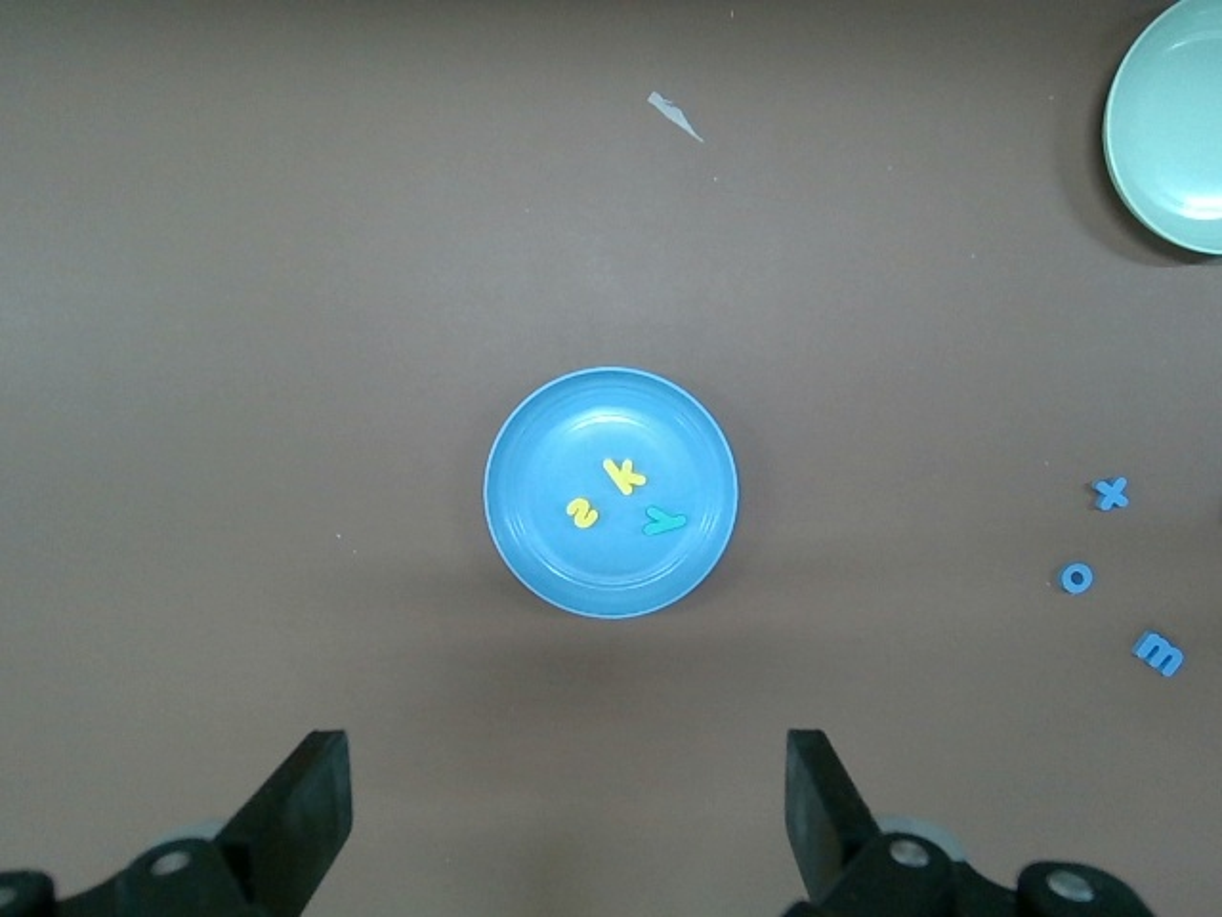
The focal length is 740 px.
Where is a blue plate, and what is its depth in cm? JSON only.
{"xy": [608, 478], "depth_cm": 59.2}
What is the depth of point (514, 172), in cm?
57.9
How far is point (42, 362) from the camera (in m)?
0.591
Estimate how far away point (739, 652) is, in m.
0.612
